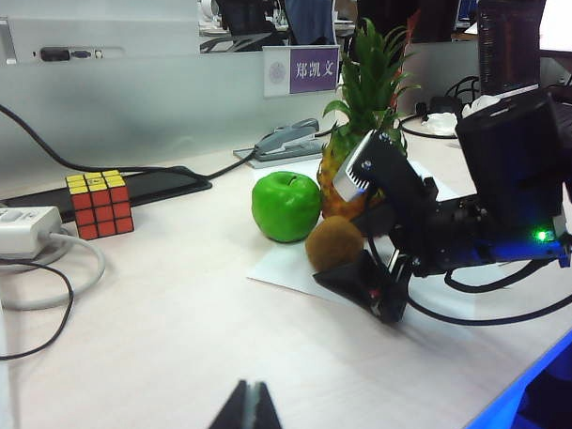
Depth reading at the stapler @ (x=289, y=142)? Roughly is fine. approximately 731 millimeters
Looking at this photo, what's the depth of the kiwi @ (x=334, y=244)? Roughly is fine. approximately 402 millimeters
Estimate how far from the lens point (x=461, y=249) is. Roughly is fine. approximately 323 millimeters
When you look at this picture and think about how far things are from the camera, which would you say is nearer, point (x=534, y=63) or point (x=502, y=417)? point (x=502, y=417)
Who is nearer to the camera, point (x=527, y=84) or point (x=17, y=405)? point (x=17, y=405)
